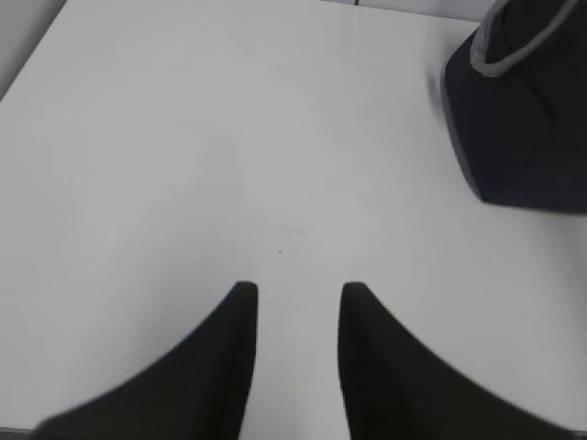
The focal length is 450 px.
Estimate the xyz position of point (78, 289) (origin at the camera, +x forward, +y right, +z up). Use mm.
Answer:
(385, -182, -71)

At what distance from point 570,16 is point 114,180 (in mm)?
446

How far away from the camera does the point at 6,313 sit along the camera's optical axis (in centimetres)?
36.6

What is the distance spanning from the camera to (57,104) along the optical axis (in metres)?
0.507

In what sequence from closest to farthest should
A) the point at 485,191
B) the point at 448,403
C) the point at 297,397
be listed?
the point at 448,403 → the point at 297,397 → the point at 485,191

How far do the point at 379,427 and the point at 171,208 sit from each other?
0.392 meters

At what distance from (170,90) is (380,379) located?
1.703 feet

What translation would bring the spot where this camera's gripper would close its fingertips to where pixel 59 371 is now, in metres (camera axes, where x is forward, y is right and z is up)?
(0.224, -0.180, -0.094)

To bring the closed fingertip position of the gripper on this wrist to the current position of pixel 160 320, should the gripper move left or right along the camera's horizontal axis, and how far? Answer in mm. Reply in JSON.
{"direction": "left", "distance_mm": 113}

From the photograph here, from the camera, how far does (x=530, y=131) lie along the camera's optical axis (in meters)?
0.431

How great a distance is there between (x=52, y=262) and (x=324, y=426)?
10.48 inches

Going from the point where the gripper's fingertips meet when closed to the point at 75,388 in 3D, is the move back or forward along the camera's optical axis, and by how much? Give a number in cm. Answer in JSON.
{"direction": "forward", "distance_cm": 21.9}

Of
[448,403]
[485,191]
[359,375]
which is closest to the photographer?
[448,403]

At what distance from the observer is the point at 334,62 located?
0.621 meters

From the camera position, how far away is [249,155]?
498mm

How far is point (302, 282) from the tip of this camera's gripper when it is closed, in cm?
29.3

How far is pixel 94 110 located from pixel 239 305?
47.6 centimetres

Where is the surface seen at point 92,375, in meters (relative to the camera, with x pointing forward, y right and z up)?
(0.346, -0.153, -0.129)

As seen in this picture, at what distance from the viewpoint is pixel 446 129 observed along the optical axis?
56.2cm

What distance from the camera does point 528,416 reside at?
0.203 feet

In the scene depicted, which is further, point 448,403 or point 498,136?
point 498,136

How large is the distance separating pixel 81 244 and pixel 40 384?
122 mm

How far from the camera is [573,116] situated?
1.314 feet

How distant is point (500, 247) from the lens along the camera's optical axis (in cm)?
45.7

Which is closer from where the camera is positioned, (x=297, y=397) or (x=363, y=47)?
(x=297, y=397)

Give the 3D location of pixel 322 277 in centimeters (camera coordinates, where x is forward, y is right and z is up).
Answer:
(41.6, 2.7, -6.7)

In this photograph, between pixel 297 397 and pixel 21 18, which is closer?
pixel 297 397
